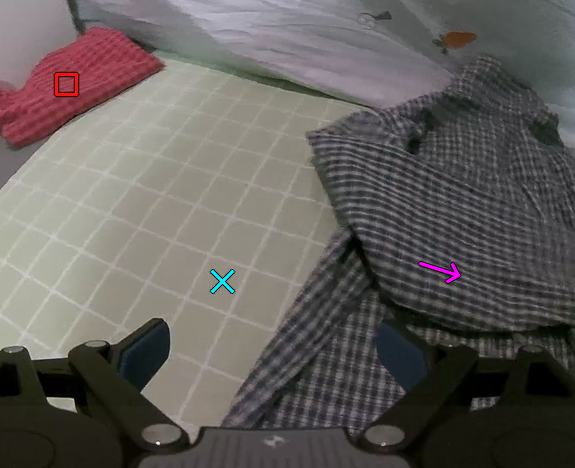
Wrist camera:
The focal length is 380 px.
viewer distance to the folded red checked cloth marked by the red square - 45 cm
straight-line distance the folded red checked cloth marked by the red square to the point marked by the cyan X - 39 cm
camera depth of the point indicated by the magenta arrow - 30 cm
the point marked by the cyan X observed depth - 31 cm
